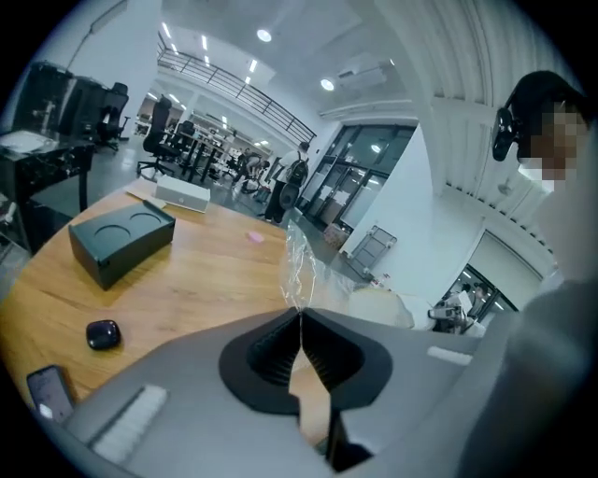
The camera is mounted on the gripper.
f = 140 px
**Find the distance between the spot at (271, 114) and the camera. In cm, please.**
447.0 cm.

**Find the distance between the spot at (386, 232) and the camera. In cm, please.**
269.4 cm.

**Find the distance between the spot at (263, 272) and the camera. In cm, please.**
49.2 cm.

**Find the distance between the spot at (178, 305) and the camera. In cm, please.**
22.2 cm.

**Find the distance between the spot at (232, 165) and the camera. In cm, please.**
392.2 cm.

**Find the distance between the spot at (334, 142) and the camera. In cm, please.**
520.4 cm.

